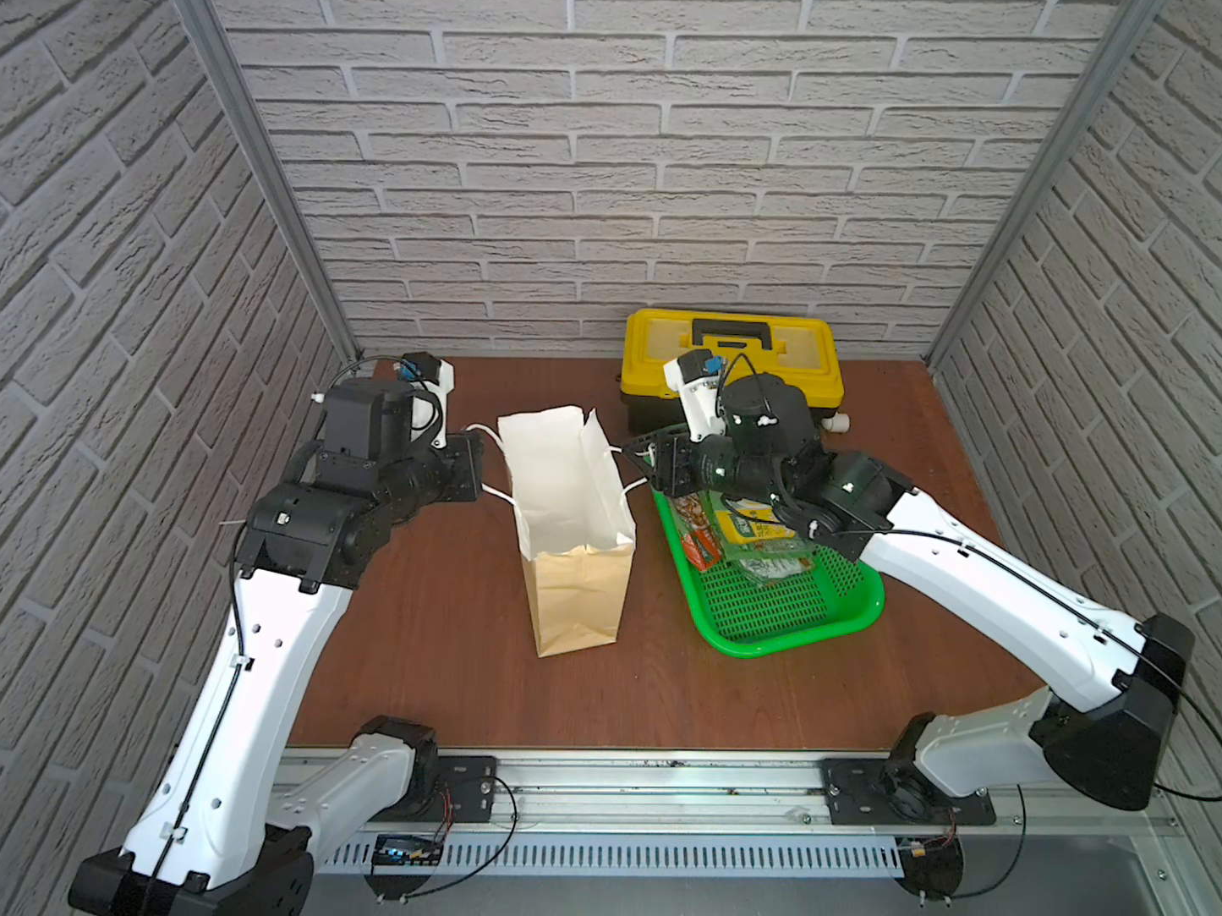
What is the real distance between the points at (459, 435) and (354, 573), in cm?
16.9
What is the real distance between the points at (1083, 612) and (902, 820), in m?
0.458
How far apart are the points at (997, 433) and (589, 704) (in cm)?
83.7
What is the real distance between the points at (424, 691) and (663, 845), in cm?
35.8
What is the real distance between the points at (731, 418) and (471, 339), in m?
0.826
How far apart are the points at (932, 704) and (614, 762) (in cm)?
43.7
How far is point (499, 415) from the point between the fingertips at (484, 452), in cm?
10.6
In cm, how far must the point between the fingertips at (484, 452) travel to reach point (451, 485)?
10.8
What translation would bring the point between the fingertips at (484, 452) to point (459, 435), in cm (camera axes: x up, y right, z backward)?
2.3, -0.2, 10.8
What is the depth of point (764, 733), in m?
0.806
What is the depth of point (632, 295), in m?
1.157
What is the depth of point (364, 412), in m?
0.464
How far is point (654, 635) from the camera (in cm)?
88.4
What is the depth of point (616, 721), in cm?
80.7
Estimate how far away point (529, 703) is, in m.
0.823
